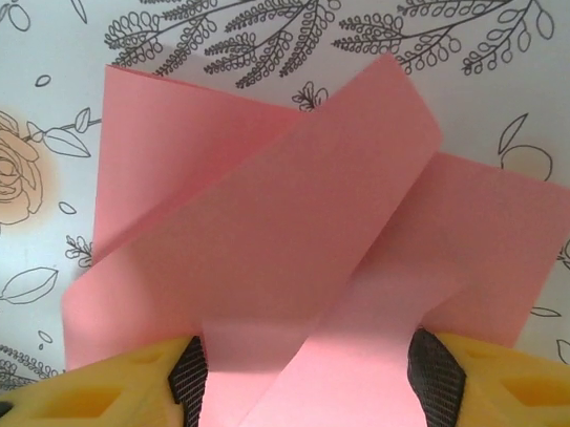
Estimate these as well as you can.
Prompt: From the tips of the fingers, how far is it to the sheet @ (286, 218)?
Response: It's 3.4 cm.

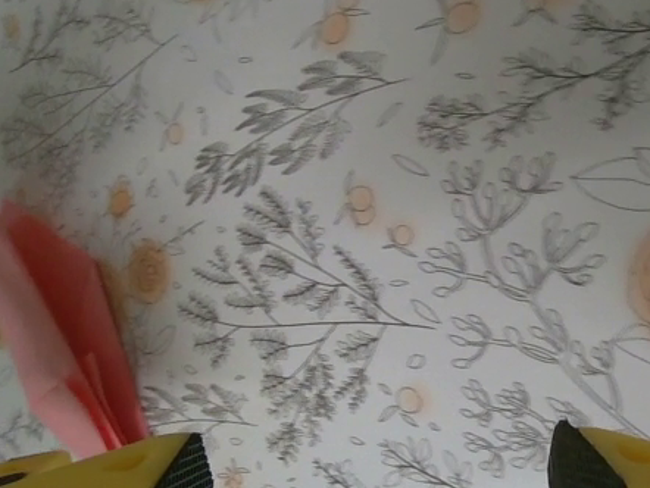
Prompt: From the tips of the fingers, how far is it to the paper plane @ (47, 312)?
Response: It's 25.9 cm.

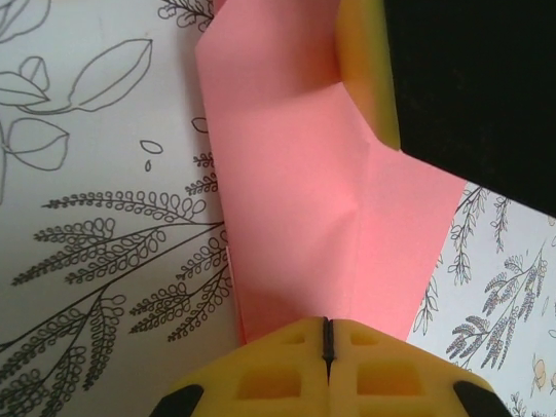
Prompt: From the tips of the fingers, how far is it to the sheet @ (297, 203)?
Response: It's 3.3 cm.

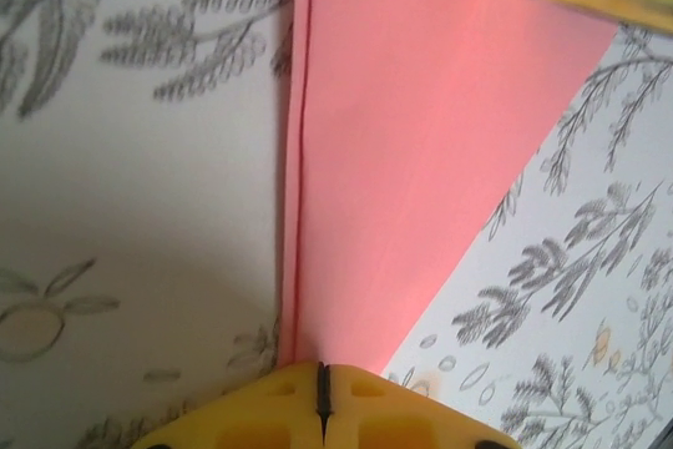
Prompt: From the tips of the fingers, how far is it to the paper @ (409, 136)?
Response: It's 5.1 cm.

